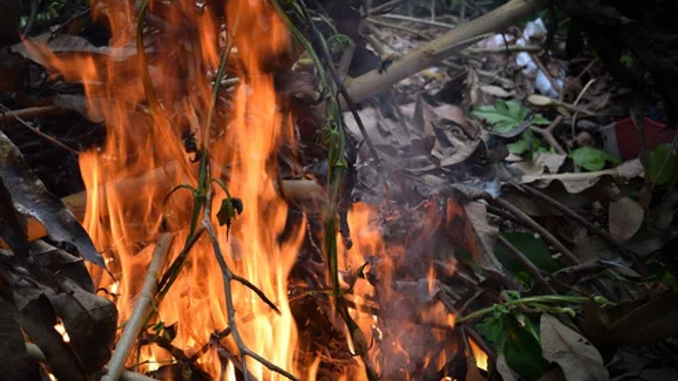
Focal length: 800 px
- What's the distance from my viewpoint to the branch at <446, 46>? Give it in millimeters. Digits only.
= 1031
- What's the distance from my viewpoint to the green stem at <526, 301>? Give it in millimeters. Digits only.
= 751
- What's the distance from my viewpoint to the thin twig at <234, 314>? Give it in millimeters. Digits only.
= 763
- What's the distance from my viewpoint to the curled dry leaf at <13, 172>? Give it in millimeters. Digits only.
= 633
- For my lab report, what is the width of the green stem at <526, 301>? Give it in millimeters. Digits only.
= 5
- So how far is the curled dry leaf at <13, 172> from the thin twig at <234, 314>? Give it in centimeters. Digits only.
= 25.2
